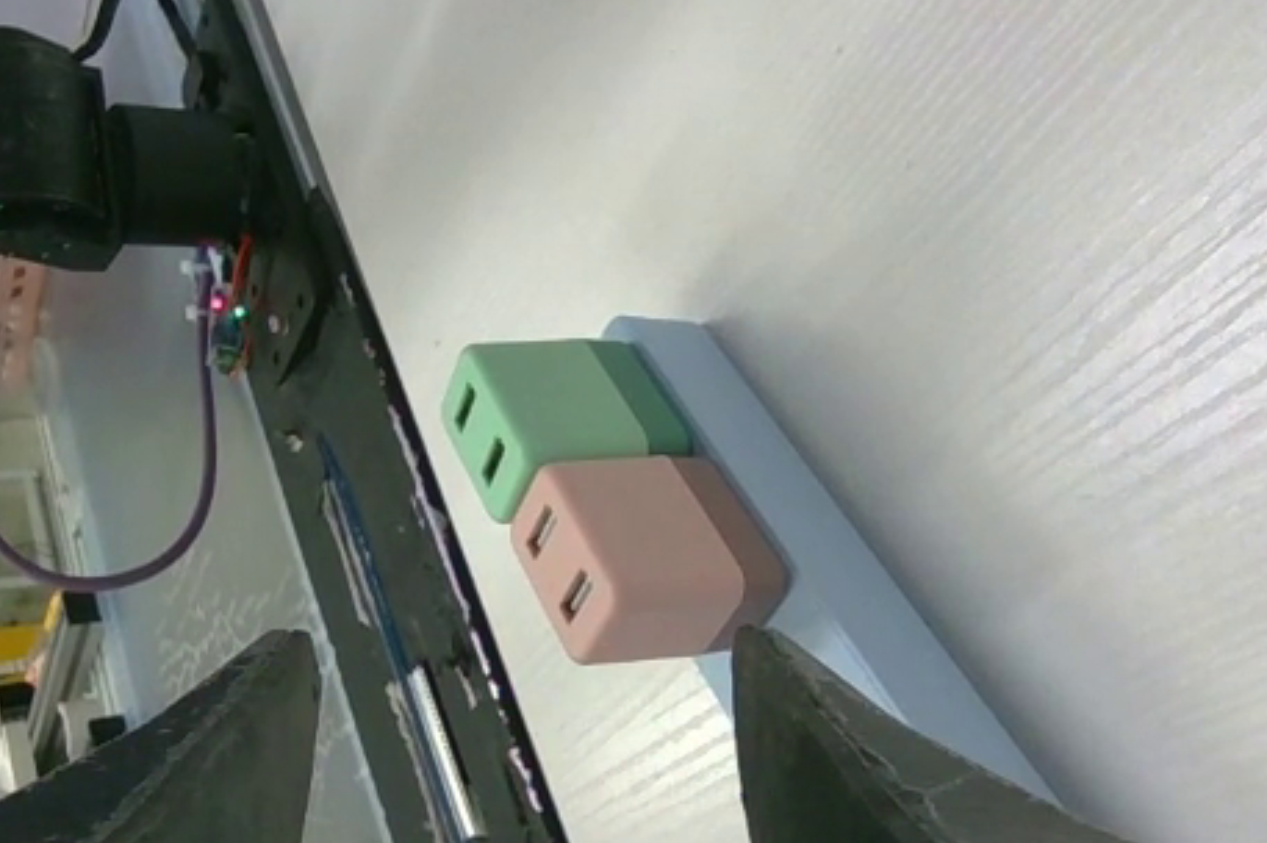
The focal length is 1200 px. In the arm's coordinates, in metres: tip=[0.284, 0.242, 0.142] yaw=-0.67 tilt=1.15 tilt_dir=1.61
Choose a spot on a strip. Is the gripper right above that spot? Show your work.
Strip: at (860, 636)
Spot straight below the gripper: (1117, 553)
Offset right in the picture ≈ -0.039 m
Offset up in the picture ≈ -0.020 m
Picture right, in the arm's axes = (cos(yaw), sin(yaw)) = (cos(-0.67), sin(-0.67)) = (0.784, -0.621)
Picture up, in the arm's axes = (-sin(yaw), cos(yaw)) = (0.621, 0.784)
Move = offset right × picture right + offset up × picture up = -0.039 × (0.784, -0.621) + (-0.020) × (0.621, 0.784) = (-0.043, 0.009) m
New position = tip + move = (0.284, 0.242) + (-0.043, 0.009) = (0.241, 0.251) m
Length of the move = √((-0.043)² + 0.009²) = 0.044 m
Lined up (within 0.02 m)? 0.044 ≥ 0.02, so no
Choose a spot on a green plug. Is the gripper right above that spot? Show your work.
Green plug: at (555, 414)
Spot straight below the gripper: (1117, 553)
Offset right in the picture ≈ -0.097 m
Offset up in the picture ≈ 0.025 m
Picture right, in the arm's axes = (cos(yaw), sin(yaw)) = (cos(-0.67), sin(-0.67)) = (0.784, -0.621)
Picture up, in the arm's axes = (-sin(yaw), cos(yaw)) = (0.621, 0.784)
Move = offset right × picture right + offset up × picture up = -0.097 × (0.784, -0.621) + 0.025 × (0.621, 0.784) = (-0.061, 0.080) m
New position = tip + move = (0.284, 0.242) + (-0.061, 0.080) = (0.223, 0.322) m
Length of the move = √((-0.061)² + 0.080²) = 0.101 m
Lined up (within 0.02 m)? 0.101 ≥ 0.02, so no
